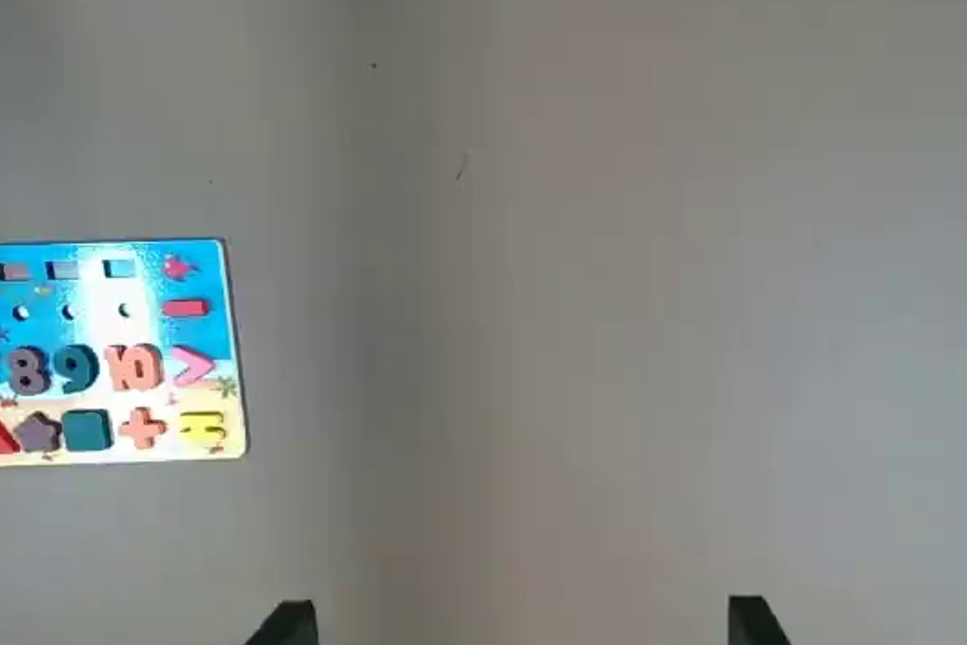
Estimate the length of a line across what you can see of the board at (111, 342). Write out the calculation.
True size ≈ 17.9 cm
Edges: (109, 243), (115, 462)
Apparent size = √((115 − 109)² + (462 − 243)²) = 219 px
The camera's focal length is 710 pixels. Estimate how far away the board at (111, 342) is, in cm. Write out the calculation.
Distance from the camera = focal length × true size / apparent size = 710 × 17.9 / 219 = 58.0 cm
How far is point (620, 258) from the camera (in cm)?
55.4
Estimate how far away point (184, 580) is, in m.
0.60
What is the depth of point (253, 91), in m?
0.53
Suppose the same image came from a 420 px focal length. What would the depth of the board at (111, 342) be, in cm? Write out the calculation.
Distance from the camera = focal length × true size / apparent size = 420 × 17.9 / 219 = 34.3 cm
